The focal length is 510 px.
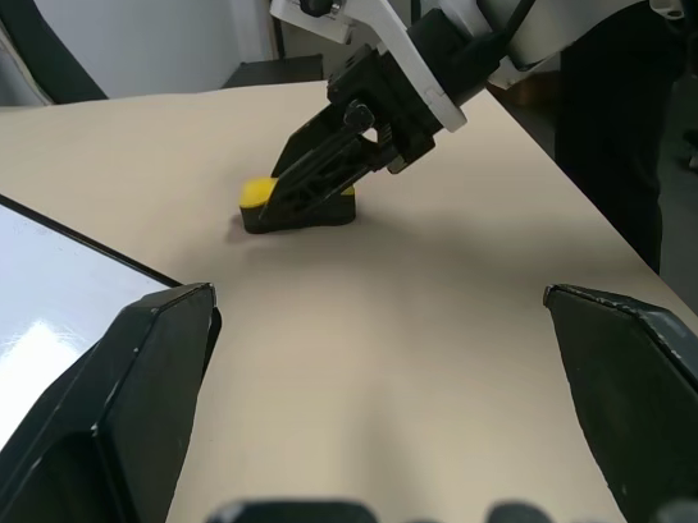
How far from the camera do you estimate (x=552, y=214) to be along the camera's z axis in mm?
300

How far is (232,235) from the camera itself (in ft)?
0.953

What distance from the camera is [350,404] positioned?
19.1 centimetres

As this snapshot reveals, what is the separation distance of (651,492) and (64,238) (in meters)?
0.204

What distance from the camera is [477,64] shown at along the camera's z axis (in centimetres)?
23.2

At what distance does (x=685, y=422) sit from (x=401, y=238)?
0.219 meters

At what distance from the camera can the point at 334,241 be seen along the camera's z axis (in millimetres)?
282

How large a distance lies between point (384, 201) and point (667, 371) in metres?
0.255

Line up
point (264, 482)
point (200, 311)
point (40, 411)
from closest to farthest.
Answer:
point (40, 411)
point (200, 311)
point (264, 482)

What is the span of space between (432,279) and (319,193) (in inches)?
2.99

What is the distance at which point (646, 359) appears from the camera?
71 millimetres

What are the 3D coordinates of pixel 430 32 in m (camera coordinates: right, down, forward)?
(0.038, -0.106, 0.232)

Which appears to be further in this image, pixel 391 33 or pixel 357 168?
pixel 357 168

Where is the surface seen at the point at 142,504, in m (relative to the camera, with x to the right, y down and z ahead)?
(-0.027, 0.032, 0.065)

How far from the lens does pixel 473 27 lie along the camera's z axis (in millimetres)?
231

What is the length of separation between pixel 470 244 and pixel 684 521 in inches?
8.93

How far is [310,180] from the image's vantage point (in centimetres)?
26.5

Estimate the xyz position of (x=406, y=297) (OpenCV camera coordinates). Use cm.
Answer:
(2.7, 1.7, 24.1)

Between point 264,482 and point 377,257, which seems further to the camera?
point 377,257

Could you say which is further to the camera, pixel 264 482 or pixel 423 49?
pixel 423 49

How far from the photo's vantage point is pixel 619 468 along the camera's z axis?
0.077 m

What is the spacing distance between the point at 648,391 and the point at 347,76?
202 mm

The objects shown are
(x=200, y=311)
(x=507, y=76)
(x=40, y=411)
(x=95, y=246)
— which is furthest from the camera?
(x=507, y=76)
